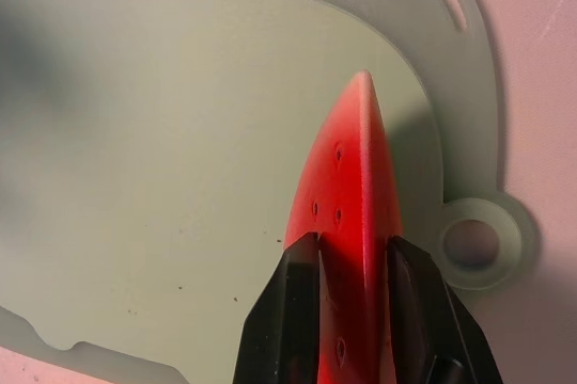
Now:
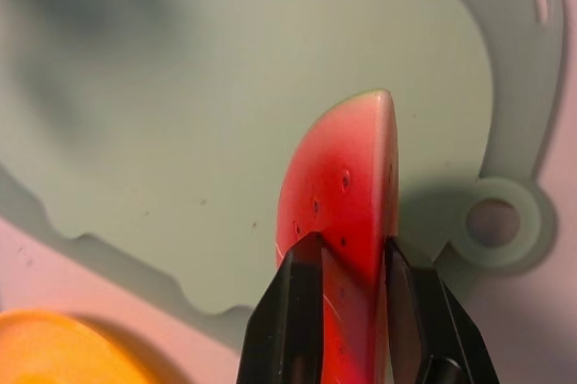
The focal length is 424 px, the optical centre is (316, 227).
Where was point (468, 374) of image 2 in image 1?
on the gripper
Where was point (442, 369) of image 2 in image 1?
on the gripper
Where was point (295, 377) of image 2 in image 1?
on the gripper
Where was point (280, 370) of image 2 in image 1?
on the gripper
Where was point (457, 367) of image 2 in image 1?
on the gripper
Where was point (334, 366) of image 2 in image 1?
out of view
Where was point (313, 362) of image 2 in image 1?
on the gripper
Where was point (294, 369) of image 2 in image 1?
on the gripper
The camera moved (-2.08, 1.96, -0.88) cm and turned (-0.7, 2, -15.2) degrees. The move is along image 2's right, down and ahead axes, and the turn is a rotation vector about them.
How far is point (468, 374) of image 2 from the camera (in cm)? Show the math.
Same point in image 1: it moves with the camera, so can't triangulate
Depth: about 7.6 cm
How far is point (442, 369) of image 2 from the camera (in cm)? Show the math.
Same point in image 1: it moves with the camera, so can't triangulate
Depth: about 7.9 cm
